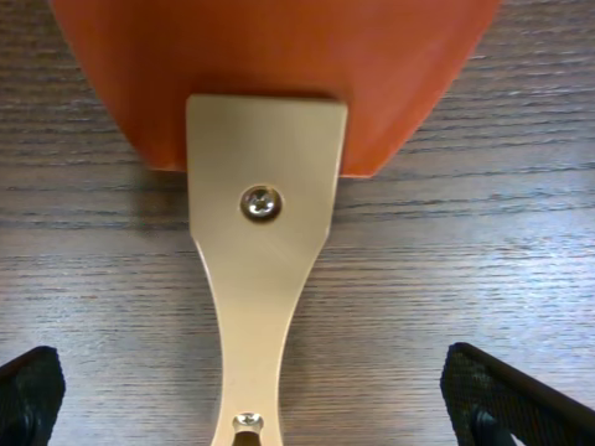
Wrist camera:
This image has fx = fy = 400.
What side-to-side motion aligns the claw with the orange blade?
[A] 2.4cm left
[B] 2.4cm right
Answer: B
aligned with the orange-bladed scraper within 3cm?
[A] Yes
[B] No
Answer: B
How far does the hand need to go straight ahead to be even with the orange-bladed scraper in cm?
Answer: 1.7cm
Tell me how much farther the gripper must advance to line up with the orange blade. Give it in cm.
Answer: 1.7cm
